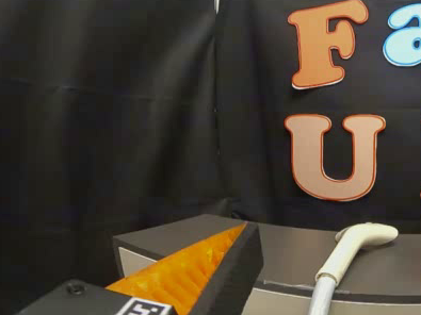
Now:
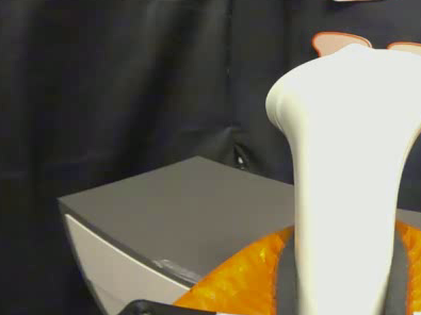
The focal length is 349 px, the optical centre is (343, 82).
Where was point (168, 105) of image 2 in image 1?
[175, 181]
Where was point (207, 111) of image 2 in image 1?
[206, 185]
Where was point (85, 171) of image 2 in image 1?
[119, 228]
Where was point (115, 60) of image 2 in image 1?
[132, 145]
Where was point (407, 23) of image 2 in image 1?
[357, 100]
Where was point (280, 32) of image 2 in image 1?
[258, 119]
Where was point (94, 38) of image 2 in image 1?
[115, 129]
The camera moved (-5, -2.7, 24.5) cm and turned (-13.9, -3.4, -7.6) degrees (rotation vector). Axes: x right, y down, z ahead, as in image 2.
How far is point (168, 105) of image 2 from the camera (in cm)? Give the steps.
Match in image 1: (175, 181)
Lens distortion: too large to triangulate
Depth ≈ 84.0 cm
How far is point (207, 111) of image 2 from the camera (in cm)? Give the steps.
Match in image 1: (206, 185)
Lens distortion: too large to triangulate
Depth ≈ 99.5 cm
